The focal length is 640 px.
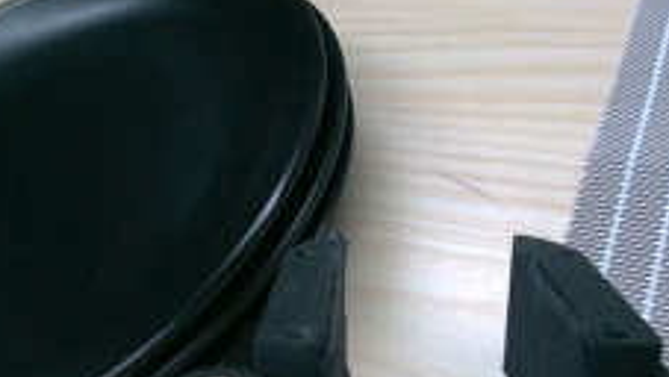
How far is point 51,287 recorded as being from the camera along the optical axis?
204 mm

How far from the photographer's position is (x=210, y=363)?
15.4cm

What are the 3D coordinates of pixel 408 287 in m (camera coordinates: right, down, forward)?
(0.022, 0.029, 0.185)

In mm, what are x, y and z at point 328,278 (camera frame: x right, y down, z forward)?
(-1, 13, 89)

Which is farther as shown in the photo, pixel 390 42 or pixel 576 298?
pixel 390 42

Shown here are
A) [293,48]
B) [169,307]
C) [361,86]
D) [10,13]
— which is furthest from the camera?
[10,13]

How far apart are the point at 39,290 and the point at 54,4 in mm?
136

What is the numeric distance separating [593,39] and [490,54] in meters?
0.037

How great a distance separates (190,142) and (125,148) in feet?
0.088

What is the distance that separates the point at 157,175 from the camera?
0.222 meters

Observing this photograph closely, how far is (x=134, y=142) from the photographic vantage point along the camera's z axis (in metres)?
0.236

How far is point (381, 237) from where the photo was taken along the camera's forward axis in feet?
0.657

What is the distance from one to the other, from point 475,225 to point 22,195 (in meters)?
0.162

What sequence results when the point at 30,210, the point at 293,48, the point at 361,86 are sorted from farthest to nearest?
the point at 361,86 > the point at 30,210 > the point at 293,48

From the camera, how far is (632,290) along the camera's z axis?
0.528 ft

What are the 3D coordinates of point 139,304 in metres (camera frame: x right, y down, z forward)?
(-0.055, 0.034, 0.185)

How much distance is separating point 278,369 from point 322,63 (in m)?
0.131

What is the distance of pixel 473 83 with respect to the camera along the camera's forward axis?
234 mm

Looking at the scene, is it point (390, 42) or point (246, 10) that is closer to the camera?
point (246, 10)

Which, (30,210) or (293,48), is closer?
(293,48)

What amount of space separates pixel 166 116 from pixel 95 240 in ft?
0.174

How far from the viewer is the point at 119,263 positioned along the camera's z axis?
7.94 inches

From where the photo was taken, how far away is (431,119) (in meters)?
0.228
